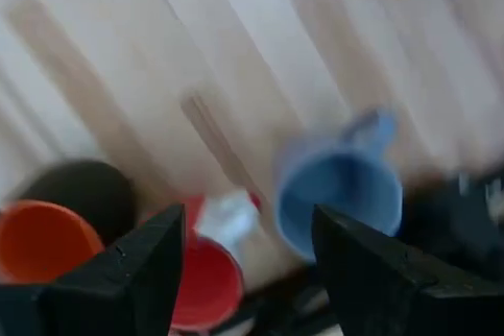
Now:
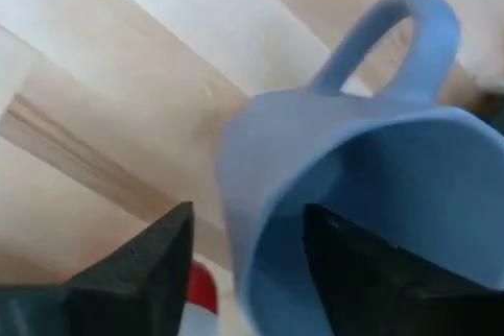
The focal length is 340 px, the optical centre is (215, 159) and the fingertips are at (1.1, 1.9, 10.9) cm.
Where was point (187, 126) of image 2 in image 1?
[267, 133]
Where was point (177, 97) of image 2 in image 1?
[268, 117]
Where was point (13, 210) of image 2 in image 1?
[170, 149]
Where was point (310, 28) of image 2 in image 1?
[341, 93]
